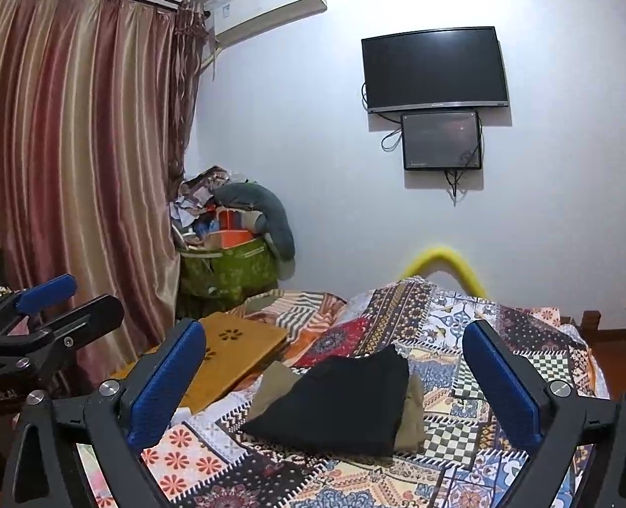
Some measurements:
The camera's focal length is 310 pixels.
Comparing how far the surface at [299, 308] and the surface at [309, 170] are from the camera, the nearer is the surface at [299, 308].
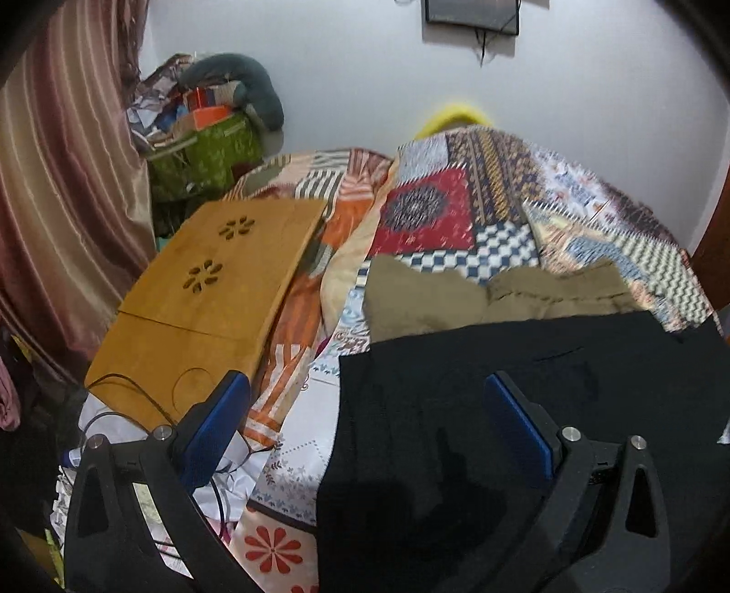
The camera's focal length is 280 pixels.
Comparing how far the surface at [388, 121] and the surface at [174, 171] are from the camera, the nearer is the surface at [174, 171].
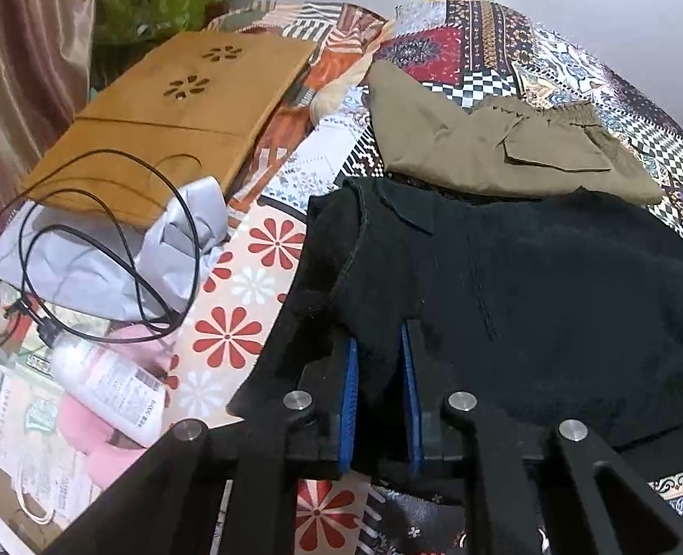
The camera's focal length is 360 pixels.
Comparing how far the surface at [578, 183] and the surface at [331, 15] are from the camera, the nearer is the surface at [578, 183].
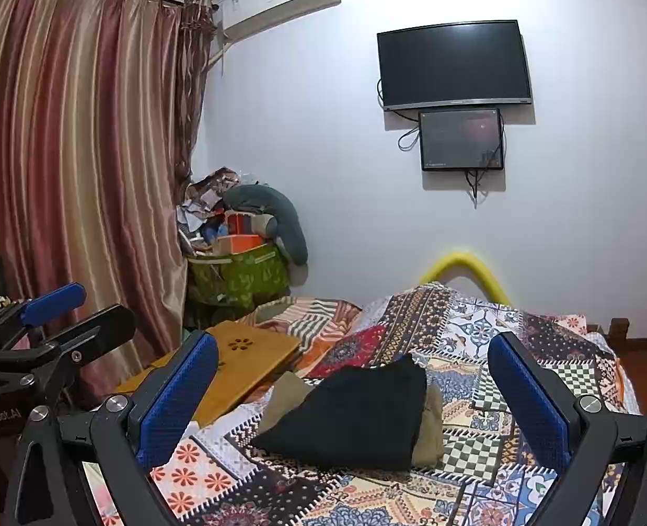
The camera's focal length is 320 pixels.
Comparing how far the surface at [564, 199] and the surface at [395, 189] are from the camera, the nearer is the surface at [564, 199].
